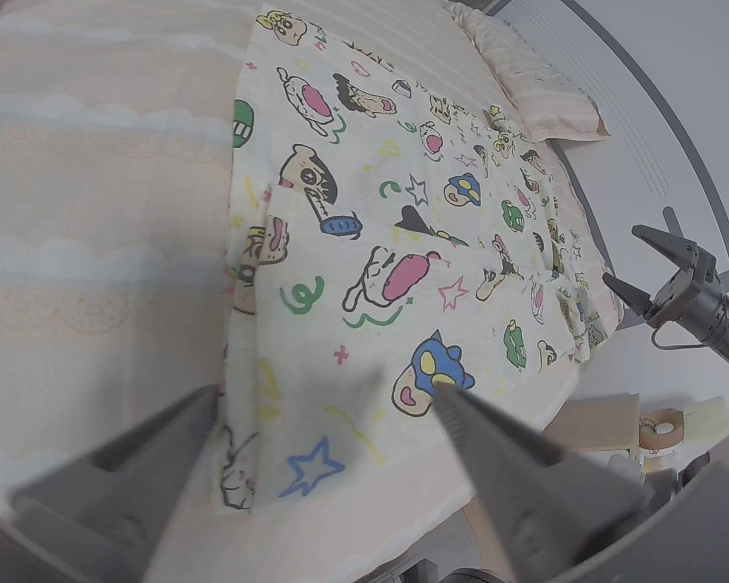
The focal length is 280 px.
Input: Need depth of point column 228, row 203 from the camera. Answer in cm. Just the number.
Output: 11.5
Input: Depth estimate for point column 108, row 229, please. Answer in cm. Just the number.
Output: 8.1
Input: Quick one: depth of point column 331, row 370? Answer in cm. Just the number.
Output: 11.4
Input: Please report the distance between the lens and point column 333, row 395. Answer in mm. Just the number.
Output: 112
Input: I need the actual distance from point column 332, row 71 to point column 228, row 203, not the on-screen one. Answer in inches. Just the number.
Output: 6.5
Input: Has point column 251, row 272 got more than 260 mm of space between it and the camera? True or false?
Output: false
